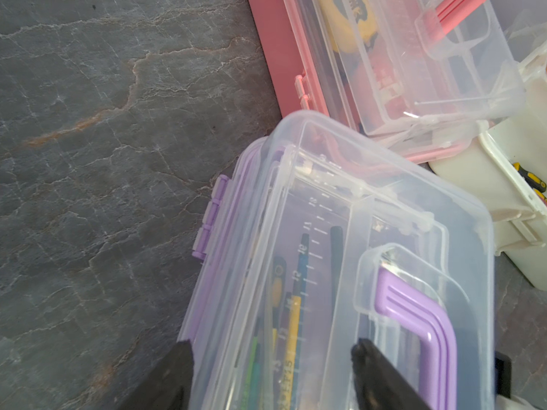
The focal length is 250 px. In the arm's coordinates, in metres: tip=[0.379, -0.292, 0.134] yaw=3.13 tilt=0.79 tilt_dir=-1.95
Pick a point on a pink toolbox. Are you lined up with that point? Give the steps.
Pink toolbox: pixel (403, 66)
Going straight down, the gripper lands at: (217, 317)
Offset right in the picture ≈ 0.101 m
Offset up in the picture ≈ 0.160 m
Picture right, in the arm's axes = (cos(yaw), sin(yaw)) = (cos(3.13), sin(3.13)) = (-1.000, 0.012)
Picture up, in the arm's axes = (-sin(yaw), cos(yaw)) = (-0.012, -1.000)
Move = offset right × picture right + offset up × picture up = 0.101 × (-1.000, 0.012) + 0.160 × (-0.012, -1.000) = (-0.103, -0.159) m
Target = tip + move = (0.379, -0.292) + (-0.103, -0.159) = (0.276, -0.451) m
Distance to move = √((-0.103)² + (-0.159)²) = 0.189 m
Lined up (within 0.02 m)? 0.189 ≥ 0.02, so no
